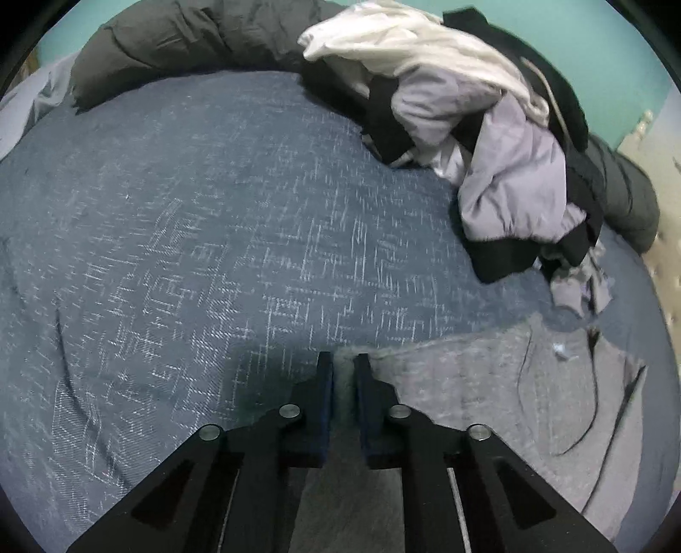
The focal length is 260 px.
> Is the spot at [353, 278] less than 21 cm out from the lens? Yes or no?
yes
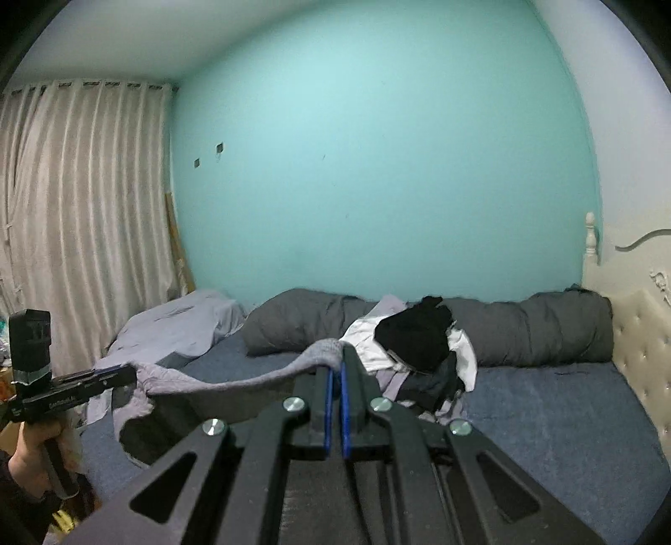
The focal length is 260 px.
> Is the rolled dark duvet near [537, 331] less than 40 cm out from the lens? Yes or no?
no
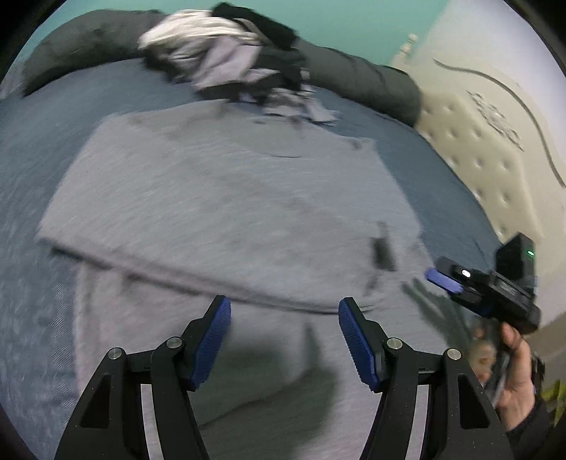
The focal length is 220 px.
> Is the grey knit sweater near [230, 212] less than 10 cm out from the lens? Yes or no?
no
